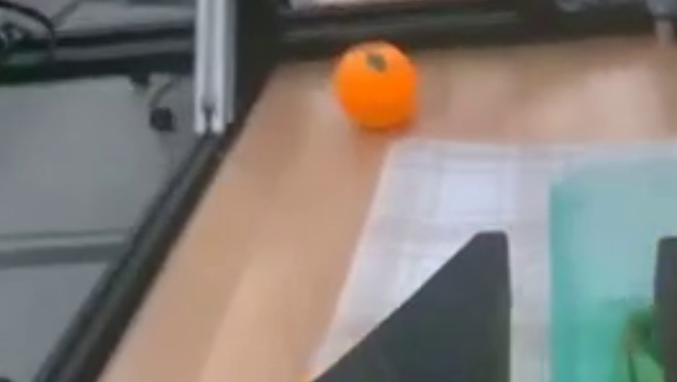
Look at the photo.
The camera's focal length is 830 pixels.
Operator: Camera-to-point at x=134, y=342 range (cm)? Round it.
Robot: 42 cm
Operator: Report the depth value at the point at x=673, y=119. Measure in cm. Round it.
Robot: 48 cm
Operator: Quick one: depth of the point at x=57, y=98 (cm)? Round it.
Robot: 293 cm
Operator: Depth-wise, the point at x=96, y=173 or the point at x=103, y=278: which comes first?
Robot: the point at x=103, y=278
Operator: For this image, determine the depth of the point at x=324, y=201. Measure in cm. Round it.
Robot: 48 cm
